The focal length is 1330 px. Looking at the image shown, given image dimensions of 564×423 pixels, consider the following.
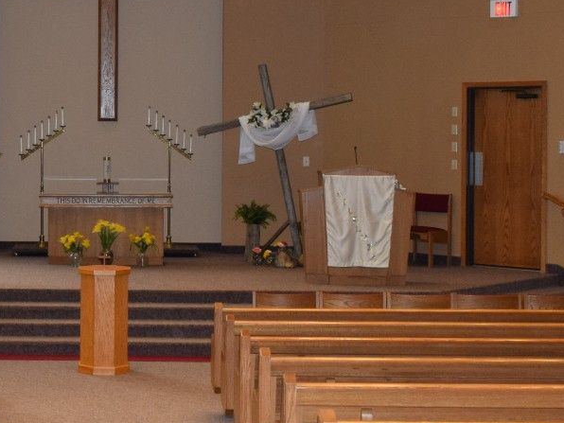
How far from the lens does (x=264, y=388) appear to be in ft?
14.2

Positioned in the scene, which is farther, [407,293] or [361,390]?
[407,293]

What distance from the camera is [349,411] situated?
3731mm

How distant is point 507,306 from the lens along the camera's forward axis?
23.4 ft

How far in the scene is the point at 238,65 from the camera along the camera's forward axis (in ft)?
44.3

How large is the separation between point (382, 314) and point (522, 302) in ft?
4.28

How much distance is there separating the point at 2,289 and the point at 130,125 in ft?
14.6

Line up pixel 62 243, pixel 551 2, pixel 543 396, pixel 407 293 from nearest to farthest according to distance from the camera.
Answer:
pixel 543 396 → pixel 407 293 → pixel 62 243 → pixel 551 2

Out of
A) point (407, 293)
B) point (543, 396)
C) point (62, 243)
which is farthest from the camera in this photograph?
point (62, 243)

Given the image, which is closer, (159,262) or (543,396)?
(543,396)

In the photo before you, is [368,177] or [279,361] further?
[368,177]

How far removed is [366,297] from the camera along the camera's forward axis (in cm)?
708

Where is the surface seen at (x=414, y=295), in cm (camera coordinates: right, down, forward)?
(67, 44, 718)

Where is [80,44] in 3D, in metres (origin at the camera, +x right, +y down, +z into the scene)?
(-2.05, -1.71, 13.55)

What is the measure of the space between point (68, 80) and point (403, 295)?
284 inches

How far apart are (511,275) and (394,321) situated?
19.9 feet

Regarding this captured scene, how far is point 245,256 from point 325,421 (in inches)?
378

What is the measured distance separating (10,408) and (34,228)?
7355 millimetres

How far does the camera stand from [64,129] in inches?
535

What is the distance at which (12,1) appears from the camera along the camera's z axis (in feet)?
44.3

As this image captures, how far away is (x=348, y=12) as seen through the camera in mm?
13311

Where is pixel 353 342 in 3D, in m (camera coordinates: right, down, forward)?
(0.24, 0.45, 4.71)

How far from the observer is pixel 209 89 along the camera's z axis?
1373 centimetres
